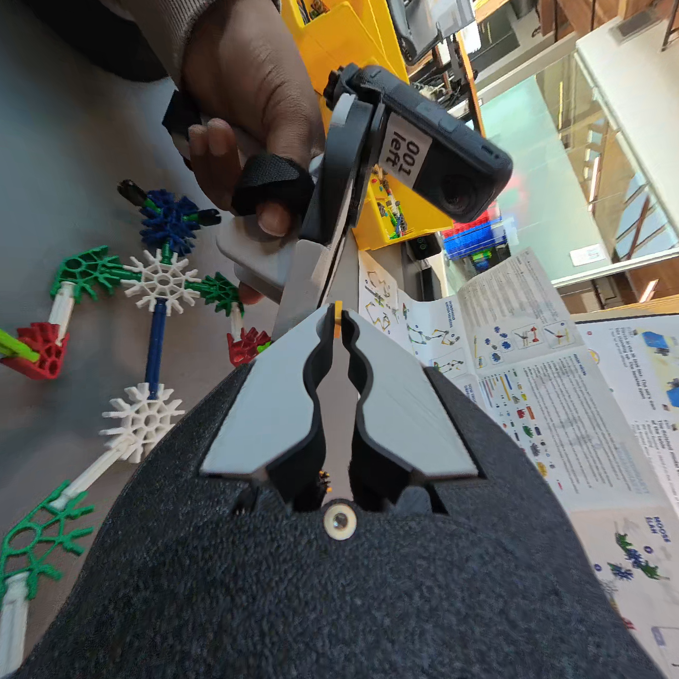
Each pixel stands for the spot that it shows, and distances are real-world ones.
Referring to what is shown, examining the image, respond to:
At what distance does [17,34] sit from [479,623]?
293mm

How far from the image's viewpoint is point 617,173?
3640 millimetres

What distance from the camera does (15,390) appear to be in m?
0.120

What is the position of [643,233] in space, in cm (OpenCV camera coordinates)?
(360.0, -125.9, 337.4)

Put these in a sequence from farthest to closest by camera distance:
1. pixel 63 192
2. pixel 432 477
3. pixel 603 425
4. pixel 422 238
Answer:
pixel 422 238 → pixel 603 425 → pixel 63 192 → pixel 432 477

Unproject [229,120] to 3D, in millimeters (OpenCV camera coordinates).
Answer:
(-62, -124, 161)

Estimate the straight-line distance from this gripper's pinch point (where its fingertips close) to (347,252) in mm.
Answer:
273

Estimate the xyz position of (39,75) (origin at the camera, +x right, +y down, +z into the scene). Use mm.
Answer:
(-160, -140, 152)

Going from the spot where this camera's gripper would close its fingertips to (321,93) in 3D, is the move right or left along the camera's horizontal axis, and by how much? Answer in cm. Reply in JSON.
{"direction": "left", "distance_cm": 2.7}

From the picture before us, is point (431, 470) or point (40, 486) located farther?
point (40, 486)

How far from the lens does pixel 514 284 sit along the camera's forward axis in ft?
1.527

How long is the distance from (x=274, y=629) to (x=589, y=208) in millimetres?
5157

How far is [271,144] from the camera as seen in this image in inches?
5.69

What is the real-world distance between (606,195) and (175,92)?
523.1cm

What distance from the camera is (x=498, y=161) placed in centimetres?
16.1

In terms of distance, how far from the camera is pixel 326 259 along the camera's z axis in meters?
0.133

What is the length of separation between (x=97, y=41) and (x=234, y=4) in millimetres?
99

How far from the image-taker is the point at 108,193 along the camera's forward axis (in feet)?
0.546

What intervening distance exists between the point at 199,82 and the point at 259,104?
1.55 inches

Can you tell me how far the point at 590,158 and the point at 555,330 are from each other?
5.235 m

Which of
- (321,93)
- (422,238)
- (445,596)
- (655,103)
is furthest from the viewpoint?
(655,103)

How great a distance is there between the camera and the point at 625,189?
3.557 m

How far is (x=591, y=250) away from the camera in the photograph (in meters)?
3.459

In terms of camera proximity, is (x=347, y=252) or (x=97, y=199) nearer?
(x=97, y=199)

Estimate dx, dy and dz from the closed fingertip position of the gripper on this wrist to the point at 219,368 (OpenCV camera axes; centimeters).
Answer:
(-8.5, 3.5, 4.8)

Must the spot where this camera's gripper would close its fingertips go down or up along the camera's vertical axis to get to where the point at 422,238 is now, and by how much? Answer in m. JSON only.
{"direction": "up", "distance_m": 0.217}

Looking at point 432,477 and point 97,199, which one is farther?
point 97,199
